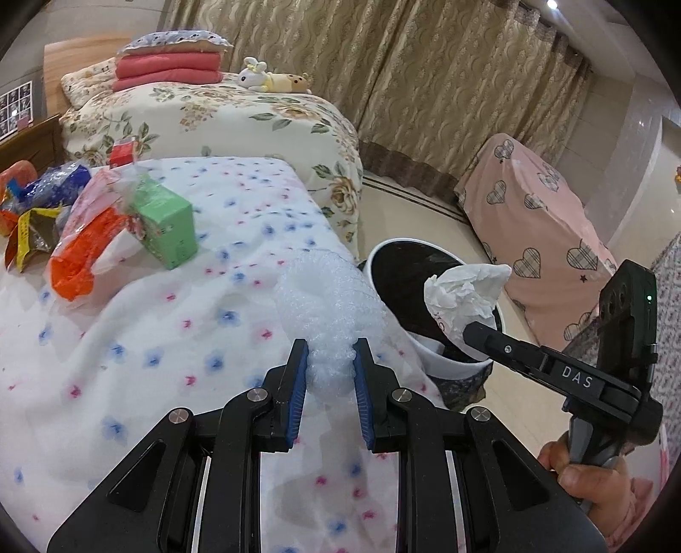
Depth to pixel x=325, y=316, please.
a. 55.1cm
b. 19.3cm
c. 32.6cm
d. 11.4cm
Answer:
d
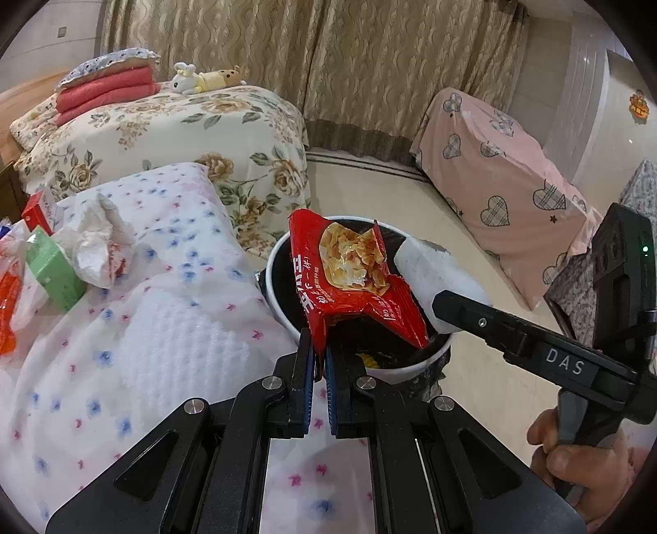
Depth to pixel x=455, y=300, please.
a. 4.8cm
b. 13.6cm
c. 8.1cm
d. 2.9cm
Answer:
b
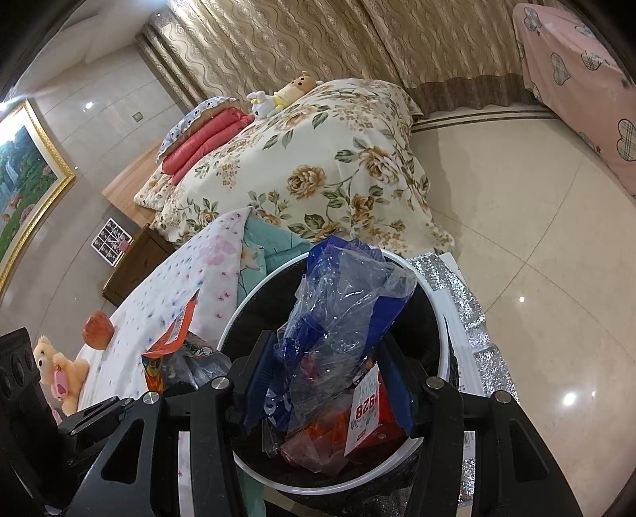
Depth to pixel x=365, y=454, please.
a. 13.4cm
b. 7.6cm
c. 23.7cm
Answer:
a
